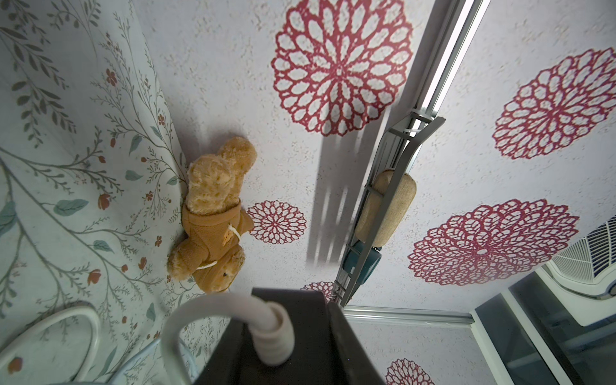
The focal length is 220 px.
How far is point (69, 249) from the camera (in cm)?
19.3
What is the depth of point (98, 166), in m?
0.219
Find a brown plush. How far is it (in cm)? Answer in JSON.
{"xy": [212, 211], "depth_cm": 38.3}
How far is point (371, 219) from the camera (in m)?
0.374
